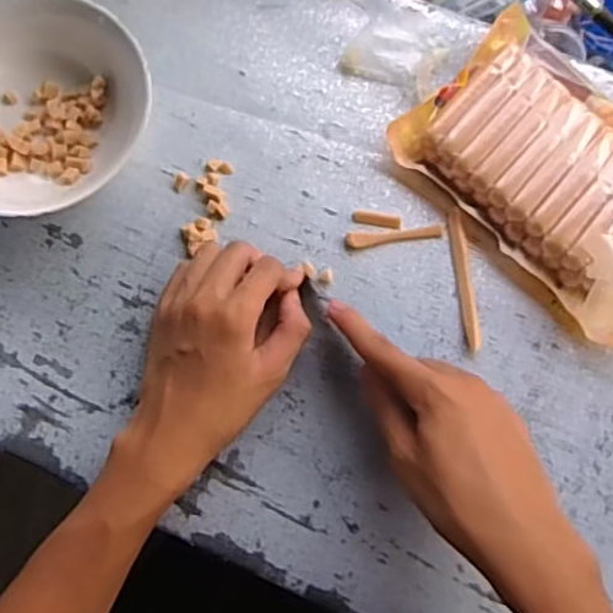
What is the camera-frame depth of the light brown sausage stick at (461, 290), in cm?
46.7
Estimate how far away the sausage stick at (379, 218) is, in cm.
47.8
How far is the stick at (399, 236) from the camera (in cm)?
47.5
